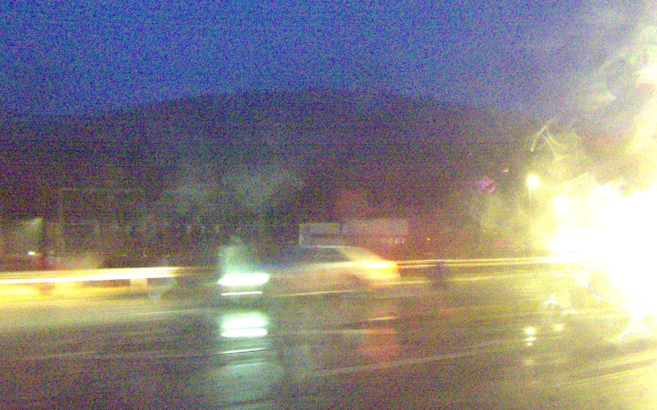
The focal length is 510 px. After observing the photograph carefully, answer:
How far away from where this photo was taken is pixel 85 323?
8952 millimetres

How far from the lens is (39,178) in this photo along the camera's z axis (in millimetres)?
35312

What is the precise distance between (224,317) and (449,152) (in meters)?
5.51

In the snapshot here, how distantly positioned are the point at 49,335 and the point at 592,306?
446 inches

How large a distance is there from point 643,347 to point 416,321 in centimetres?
378

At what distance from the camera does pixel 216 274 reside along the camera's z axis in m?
20.1

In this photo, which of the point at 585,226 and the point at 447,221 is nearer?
the point at 447,221

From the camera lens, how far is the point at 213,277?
1818 cm

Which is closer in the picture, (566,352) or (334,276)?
(566,352)

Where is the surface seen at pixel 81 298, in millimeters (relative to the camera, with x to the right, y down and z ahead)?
(-6865, 2505, 13872)

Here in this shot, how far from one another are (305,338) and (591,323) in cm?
557

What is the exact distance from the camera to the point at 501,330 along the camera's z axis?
27.6 ft

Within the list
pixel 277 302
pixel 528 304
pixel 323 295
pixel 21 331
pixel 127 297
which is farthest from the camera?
pixel 127 297

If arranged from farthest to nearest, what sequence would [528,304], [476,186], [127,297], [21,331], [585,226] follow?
[585,226] → [127,297] → [528,304] → [476,186] → [21,331]

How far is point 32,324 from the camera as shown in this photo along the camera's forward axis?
864 cm

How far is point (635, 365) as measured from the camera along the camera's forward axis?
6421 millimetres

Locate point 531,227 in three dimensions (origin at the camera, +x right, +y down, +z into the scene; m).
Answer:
(13.79, 1.47, 34.93)

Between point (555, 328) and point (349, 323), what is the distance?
363 cm

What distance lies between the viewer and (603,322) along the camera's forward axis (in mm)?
9631

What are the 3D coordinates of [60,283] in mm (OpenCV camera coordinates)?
(-8521, 2403, 15868)

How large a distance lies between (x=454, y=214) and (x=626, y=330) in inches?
143

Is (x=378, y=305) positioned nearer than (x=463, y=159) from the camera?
No

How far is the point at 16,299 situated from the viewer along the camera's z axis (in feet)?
42.5
